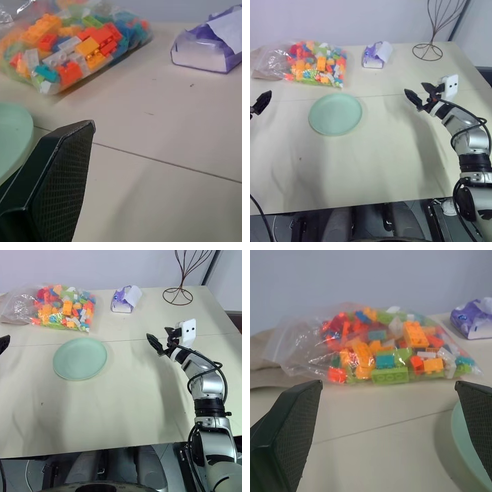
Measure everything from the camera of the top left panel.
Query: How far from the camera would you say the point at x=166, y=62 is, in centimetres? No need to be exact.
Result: Somewhere near 42 centimetres.
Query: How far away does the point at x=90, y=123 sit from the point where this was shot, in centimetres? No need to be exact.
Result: Roughly 10 centimetres.
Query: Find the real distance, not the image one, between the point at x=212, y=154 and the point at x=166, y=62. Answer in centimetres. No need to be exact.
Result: The distance is about 22 centimetres.
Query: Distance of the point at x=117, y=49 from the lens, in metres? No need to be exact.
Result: I'd estimate 0.43 metres.
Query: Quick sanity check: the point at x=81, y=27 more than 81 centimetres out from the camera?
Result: No
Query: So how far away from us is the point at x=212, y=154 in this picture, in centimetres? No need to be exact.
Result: Around 24 centimetres.
